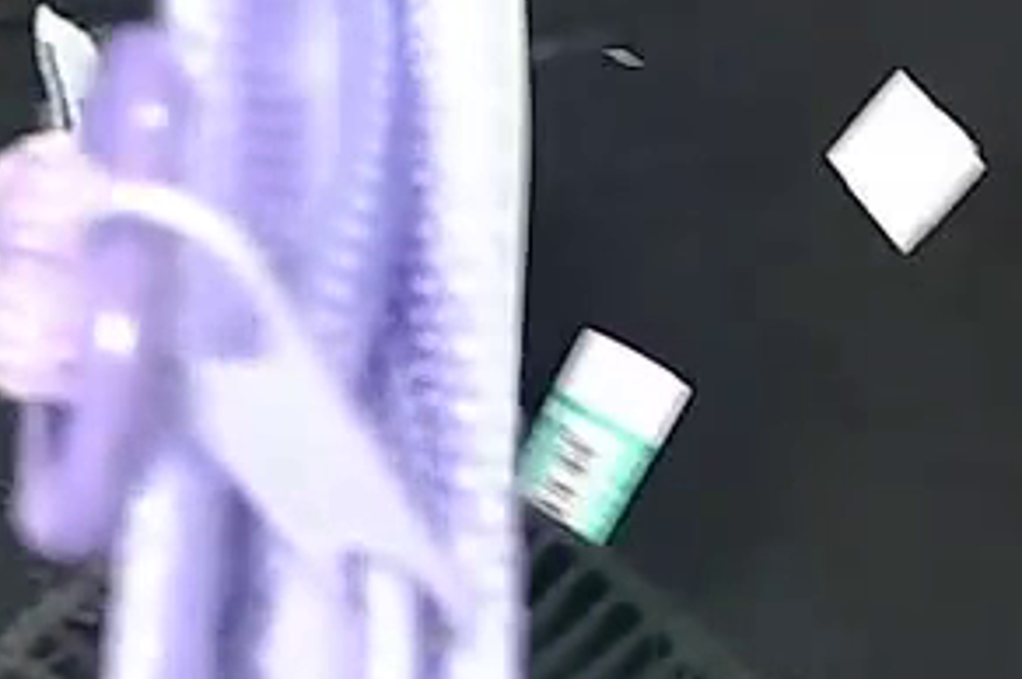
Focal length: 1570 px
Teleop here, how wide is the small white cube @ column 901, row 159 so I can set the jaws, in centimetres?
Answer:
About 2.7 centimetres, judging by the image.
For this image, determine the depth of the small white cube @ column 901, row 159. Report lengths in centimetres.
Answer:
It's roughly 31.1 centimetres from the lens.
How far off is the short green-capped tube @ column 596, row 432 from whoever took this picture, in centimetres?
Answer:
Somewhere near 28.9 centimetres.
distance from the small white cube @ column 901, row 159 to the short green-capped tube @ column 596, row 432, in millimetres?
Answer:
Just about 84 millimetres.
